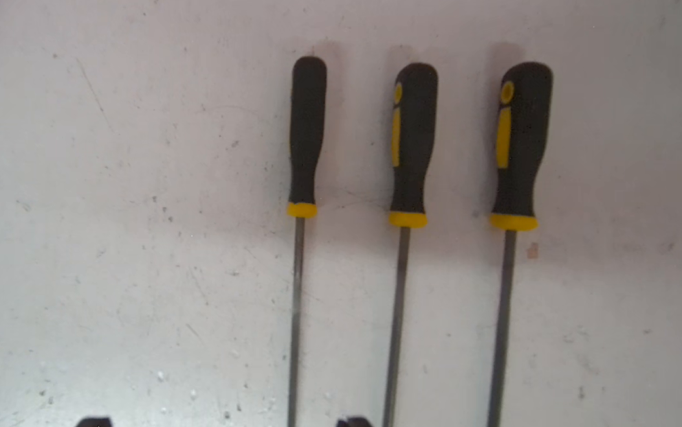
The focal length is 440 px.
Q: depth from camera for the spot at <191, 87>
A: 18.7 cm
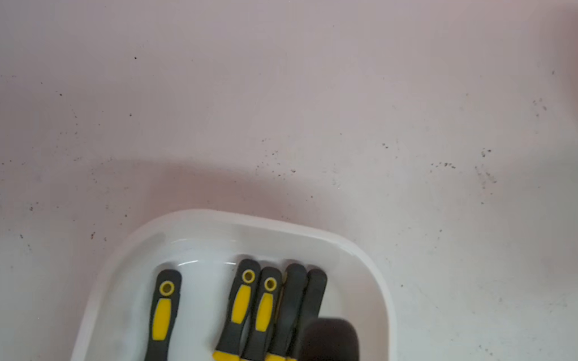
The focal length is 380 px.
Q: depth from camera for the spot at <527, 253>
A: 33.5 cm
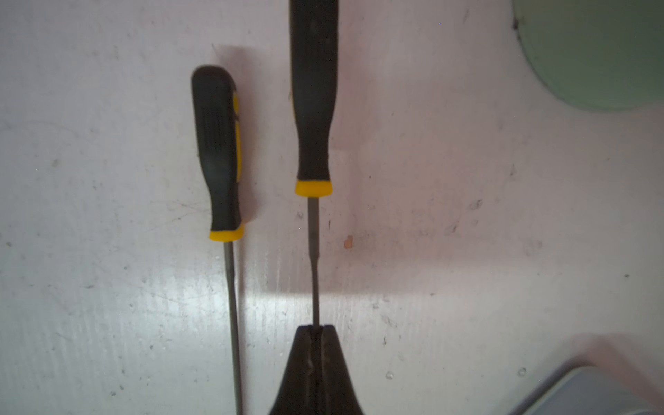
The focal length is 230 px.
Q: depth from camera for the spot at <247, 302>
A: 11.7 cm
